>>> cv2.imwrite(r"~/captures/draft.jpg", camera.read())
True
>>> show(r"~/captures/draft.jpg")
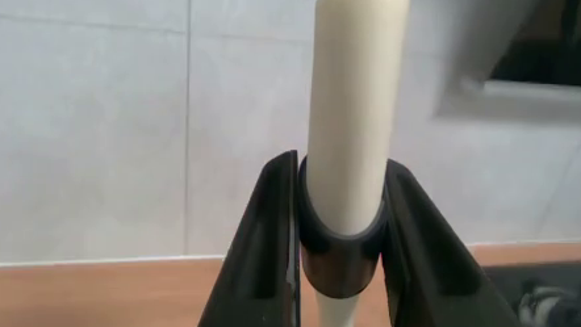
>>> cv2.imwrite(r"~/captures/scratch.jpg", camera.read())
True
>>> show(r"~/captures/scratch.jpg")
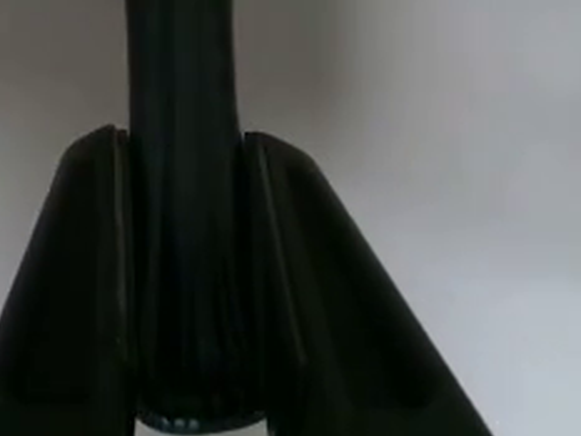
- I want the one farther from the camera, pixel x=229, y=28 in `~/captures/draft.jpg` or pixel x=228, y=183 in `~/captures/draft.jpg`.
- I'd go with pixel x=228, y=183 in `~/captures/draft.jpg`.
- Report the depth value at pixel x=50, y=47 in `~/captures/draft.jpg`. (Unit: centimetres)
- The depth is 59.7 centimeters.
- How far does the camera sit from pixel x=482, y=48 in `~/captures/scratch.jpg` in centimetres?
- Maybe 20.0 centimeters.
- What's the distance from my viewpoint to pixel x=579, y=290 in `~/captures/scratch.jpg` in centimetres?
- It's 21.2 centimeters away.
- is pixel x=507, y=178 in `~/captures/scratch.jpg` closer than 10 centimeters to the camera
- no
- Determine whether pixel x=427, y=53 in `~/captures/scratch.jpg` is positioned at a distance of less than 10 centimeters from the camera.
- no
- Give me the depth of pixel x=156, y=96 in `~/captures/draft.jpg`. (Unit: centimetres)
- It's about 66.2 centimeters away.
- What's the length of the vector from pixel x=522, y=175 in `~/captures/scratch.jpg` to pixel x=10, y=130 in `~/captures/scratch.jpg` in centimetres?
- They're about 12.2 centimeters apart.
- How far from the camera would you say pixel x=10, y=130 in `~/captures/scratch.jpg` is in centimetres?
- Somewhere near 18.6 centimeters.
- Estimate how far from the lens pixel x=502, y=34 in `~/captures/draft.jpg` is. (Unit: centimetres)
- The camera is 74.2 centimeters from pixel x=502, y=34 in `~/captures/draft.jpg`.
